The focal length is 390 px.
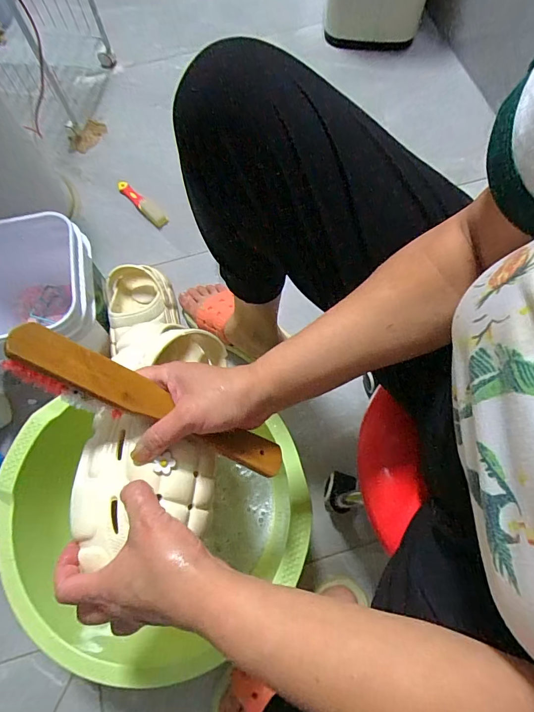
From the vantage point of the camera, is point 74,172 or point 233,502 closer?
point 233,502

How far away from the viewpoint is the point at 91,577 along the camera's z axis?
11.17 inches

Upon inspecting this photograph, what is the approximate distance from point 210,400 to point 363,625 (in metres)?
0.181

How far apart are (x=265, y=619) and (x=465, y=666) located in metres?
0.112

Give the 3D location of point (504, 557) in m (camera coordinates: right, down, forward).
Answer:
(0.119, 0.101, 0.195)

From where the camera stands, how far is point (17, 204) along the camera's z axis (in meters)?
0.814

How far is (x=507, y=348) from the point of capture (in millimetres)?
196

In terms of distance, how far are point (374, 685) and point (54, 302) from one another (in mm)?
758

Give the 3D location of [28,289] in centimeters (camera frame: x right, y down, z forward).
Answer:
(-43.6, -12.2, 71.1)

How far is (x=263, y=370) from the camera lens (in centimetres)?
32.1

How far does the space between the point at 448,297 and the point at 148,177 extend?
0.766 m

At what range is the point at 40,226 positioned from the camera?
612 mm

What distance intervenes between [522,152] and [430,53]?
101.7cm

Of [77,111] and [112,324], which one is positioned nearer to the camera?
[112,324]

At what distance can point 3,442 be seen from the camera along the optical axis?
2.198 ft

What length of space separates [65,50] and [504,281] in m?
1.139

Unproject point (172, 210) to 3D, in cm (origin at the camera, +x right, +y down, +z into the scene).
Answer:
(-20.0, -30.8, 82.2)

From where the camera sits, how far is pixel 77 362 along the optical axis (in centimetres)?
30.8

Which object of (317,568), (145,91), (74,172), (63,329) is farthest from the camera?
(145,91)

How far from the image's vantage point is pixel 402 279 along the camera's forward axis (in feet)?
1.004

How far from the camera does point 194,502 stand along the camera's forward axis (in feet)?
1.109

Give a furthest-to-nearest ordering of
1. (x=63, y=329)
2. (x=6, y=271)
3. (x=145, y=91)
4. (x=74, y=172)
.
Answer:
(x=145, y=91)
(x=74, y=172)
(x=6, y=271)
(x=63, y=329)
